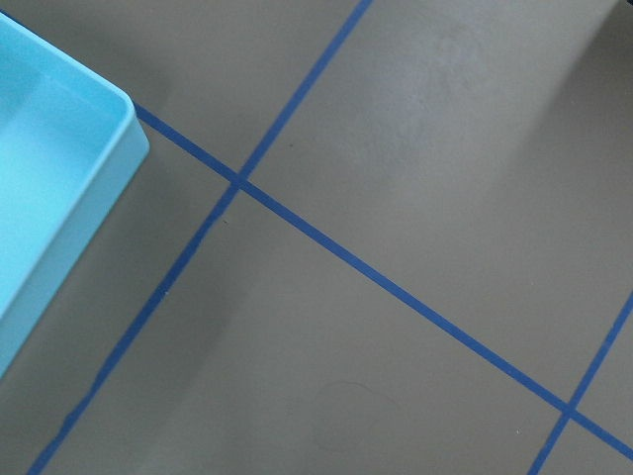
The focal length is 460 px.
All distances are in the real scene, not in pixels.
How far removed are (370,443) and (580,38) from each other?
470 millimetres

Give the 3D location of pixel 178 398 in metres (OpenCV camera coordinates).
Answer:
(-0.126, 0.149, 0.417)

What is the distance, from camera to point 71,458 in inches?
15.86

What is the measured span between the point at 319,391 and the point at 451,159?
10.29 inches

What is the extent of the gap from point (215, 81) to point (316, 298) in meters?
0.227

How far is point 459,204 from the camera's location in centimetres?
45.7

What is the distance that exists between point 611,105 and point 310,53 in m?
0.324

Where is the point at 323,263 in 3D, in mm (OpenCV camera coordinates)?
(7, 27, 438)

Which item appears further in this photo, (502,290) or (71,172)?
(502,290)

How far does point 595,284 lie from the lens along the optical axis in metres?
0.473

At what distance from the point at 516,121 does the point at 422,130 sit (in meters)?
0.101

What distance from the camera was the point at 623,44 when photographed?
48.7 cm

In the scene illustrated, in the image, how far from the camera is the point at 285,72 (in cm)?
43.9

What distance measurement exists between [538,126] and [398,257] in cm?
20.2

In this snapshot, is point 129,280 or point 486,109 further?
point 486,109

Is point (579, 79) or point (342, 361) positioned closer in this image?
point (342, 361)

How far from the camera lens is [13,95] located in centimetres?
40.1

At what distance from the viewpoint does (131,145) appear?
0.360 metres

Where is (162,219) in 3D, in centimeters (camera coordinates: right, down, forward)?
(-14.2, -1.5, 42.0)

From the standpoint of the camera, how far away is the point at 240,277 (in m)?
0.428

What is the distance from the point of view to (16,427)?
39.7 cm
